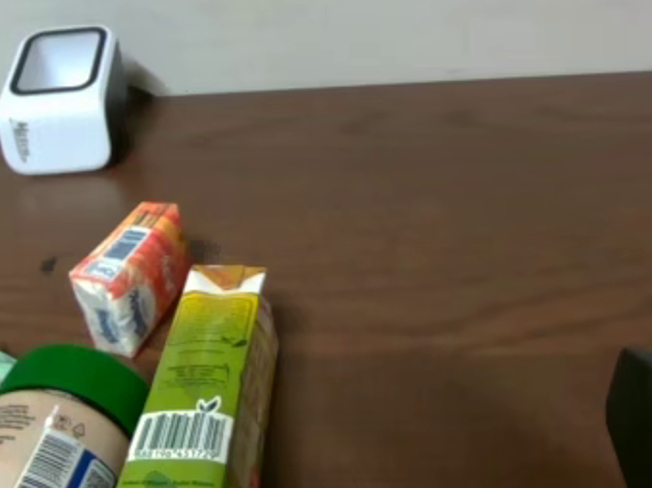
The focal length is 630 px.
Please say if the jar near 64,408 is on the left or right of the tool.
left
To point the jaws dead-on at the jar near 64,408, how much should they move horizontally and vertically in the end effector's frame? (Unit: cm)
left by 7.9 centimetres, down by 9.5 centimetres
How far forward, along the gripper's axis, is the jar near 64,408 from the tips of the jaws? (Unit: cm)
9.7 centimetres
